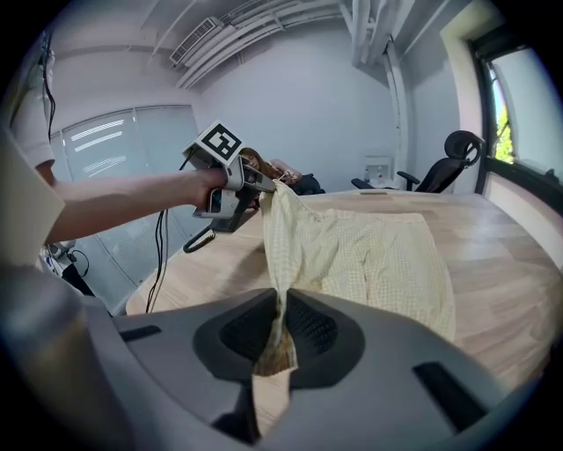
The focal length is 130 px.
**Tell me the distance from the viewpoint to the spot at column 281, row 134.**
Around 1.72 metres.

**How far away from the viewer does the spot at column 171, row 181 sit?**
Around 0.17 metres.

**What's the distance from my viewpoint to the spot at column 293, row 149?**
Around 1.78 metres.

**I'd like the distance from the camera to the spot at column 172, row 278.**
Around 0.29 metres.

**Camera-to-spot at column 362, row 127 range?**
Around 1.32 metres.

